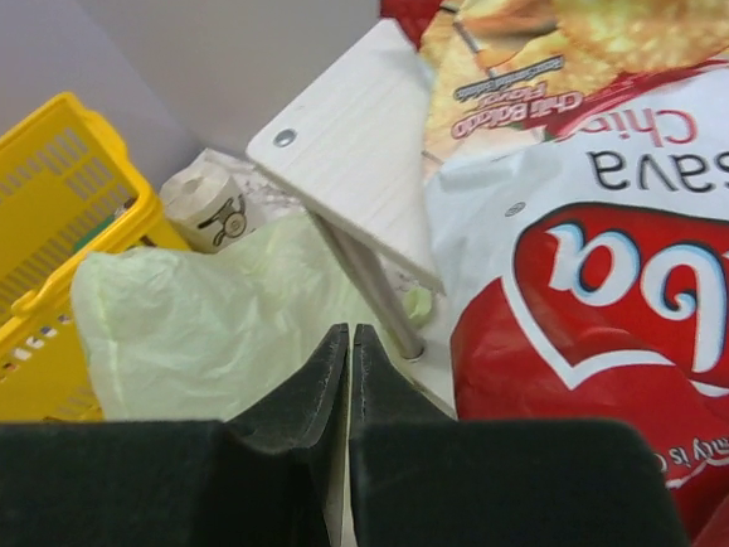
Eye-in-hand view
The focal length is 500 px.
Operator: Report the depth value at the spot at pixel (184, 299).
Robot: 14.5 in.
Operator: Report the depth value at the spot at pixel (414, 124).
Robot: 9.3 in.
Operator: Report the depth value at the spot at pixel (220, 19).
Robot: 21.6 in.
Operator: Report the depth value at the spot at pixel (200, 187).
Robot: 25.7 in.
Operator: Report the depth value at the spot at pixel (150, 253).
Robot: 14.8 in.
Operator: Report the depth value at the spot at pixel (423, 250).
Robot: 7.8 in.
